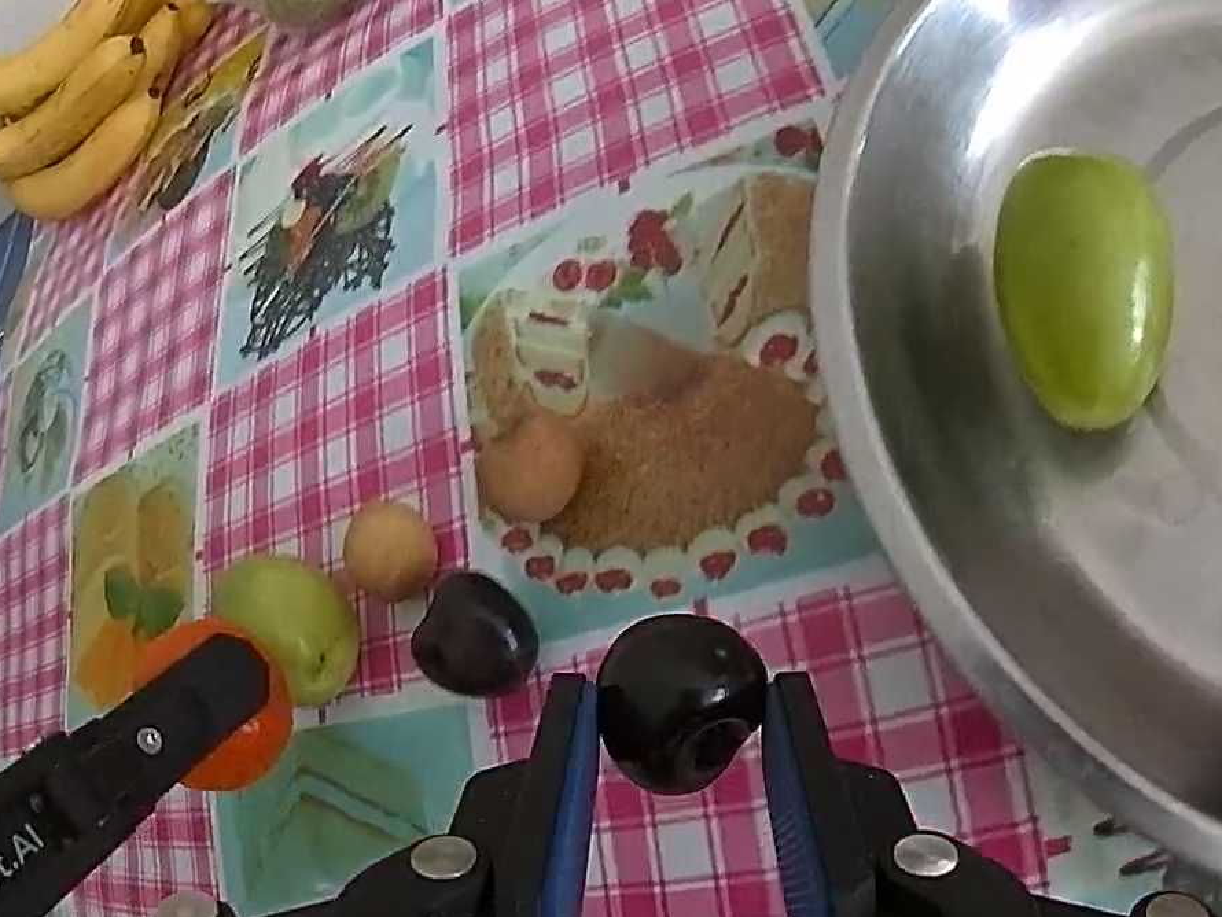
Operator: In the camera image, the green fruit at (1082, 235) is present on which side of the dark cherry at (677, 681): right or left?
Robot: right
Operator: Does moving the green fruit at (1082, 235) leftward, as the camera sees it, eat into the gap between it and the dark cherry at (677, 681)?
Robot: yes
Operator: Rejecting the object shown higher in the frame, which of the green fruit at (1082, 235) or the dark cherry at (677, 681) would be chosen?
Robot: the dark cherry
